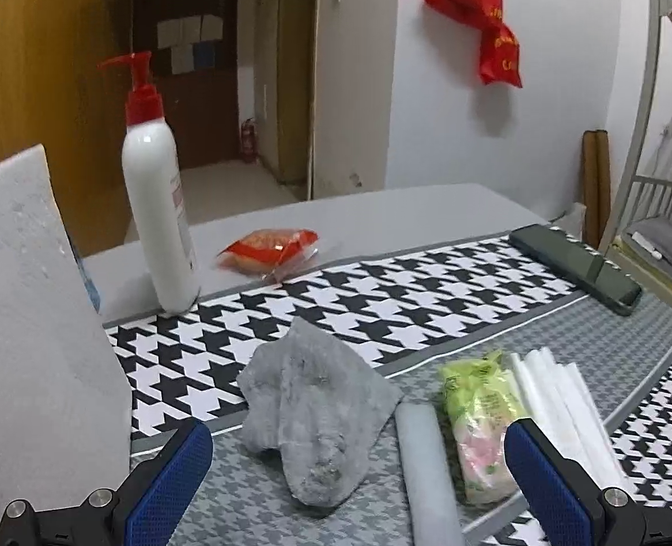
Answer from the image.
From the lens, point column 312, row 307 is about 269mm away.
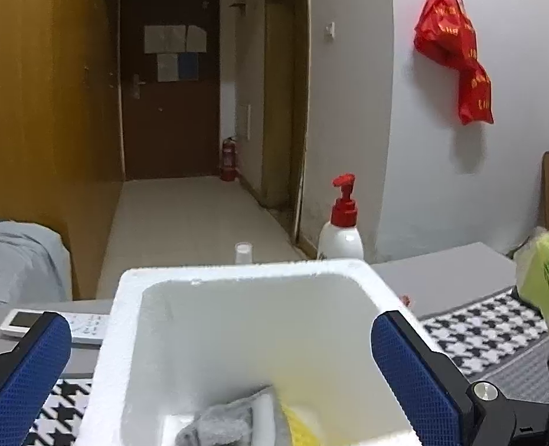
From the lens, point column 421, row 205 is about 1568mm away.
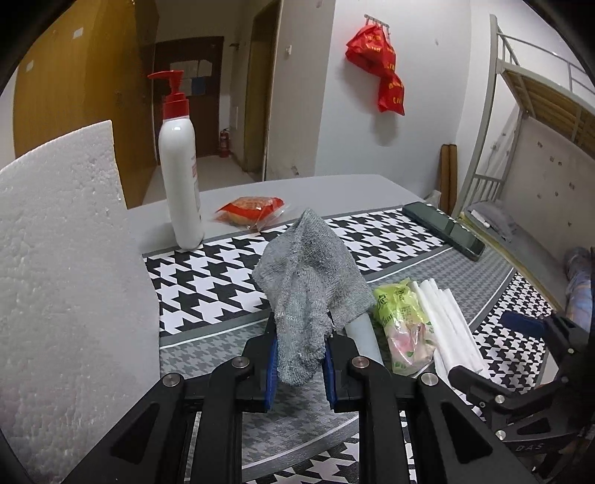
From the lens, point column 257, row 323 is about 180mm away.
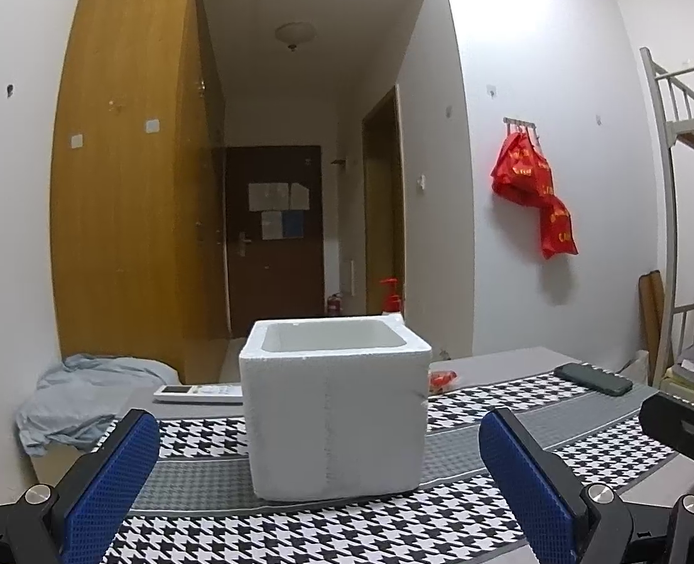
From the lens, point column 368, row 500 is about 354mm away.
